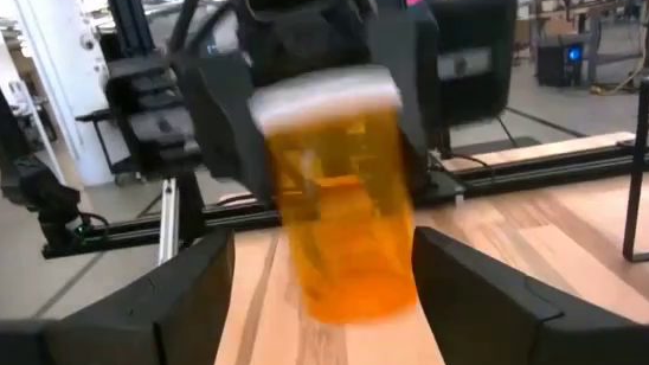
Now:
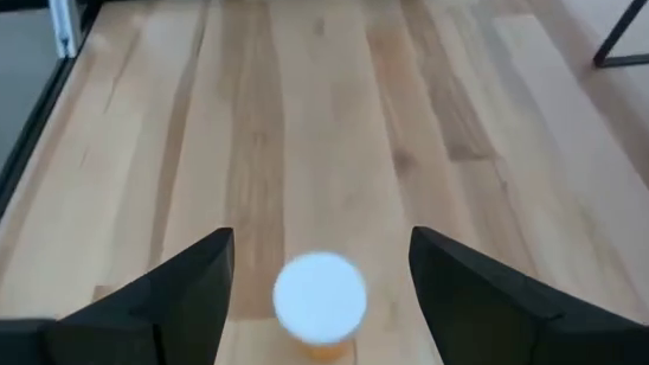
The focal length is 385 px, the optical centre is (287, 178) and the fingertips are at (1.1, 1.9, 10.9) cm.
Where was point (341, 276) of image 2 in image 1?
out of view
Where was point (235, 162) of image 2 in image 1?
[302, 360]
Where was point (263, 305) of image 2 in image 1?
out of view
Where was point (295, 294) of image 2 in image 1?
out of view
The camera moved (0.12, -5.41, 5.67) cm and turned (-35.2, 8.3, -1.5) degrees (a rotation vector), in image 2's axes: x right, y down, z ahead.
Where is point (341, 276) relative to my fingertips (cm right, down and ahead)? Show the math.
Same point in image 1: out of view, so can't triangulate
Estimated depth: about 19.0 cm
Right of the camera = (x - centre x) * depth / focal length = (341 - 287) * 19.0 / 385 = 2.7 cm
Down from the camera = (y - centre y) * depth / focal length = (276 - 178) * 19.0 / 385 = 4.8 cm
From the fingertips = (right, down, depth) - fingertips = (2.7, 4.8, 19.0) - (1.1, 1.9, 10.9) = (1.6, 2.9, 8.1) cm
Between the fingers? no
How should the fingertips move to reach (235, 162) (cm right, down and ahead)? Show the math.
Same point in image 1: (302, 360)
Lens distortion: small
Without the rotation = (302, 360) rotated by (35.2, -8.3, 1.5) degrees = (244, 110)
Disparity in y = 110 - 162 = -52 px
Pixels from centre = 110 - 178 = -68 px
Depth = (focal length * move down - pixels from centre * move ahead) / disparity = (385 * (-5.41) - (-68) * 5.67) / (-52) = (-2082.85 - (-385.56)) / (-52) = -1697.29 / (-52) = 32.6 cm
Right of the camera = (x - centre x) * depth / focal length = (235 - 287) * 32.6 / 385 = -4.4 cm
Down from the camera = (y - centre y) * depth / focal length = (162 - 178) * 32.6 / 385 = -1.4 cm
From the fingertips = (right, down, depth) - fingertips = (-4.4, -1.4, 32.6) - (1.1, 1.9, 10.9) = (-5.5, -3.3, 21.7) cm
Between the fingers? no
